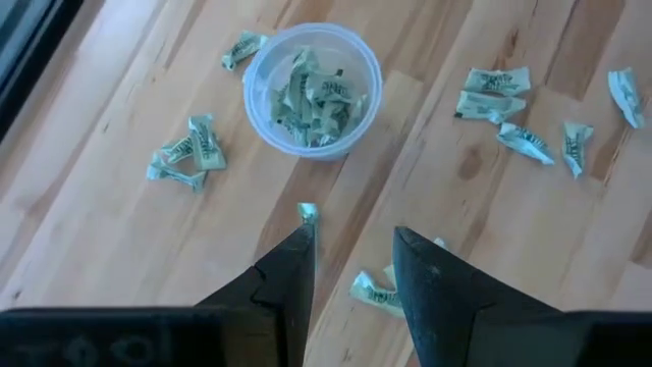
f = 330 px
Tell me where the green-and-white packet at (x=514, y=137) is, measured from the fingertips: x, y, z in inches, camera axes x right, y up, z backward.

(6.5, 2.6, -7.7)

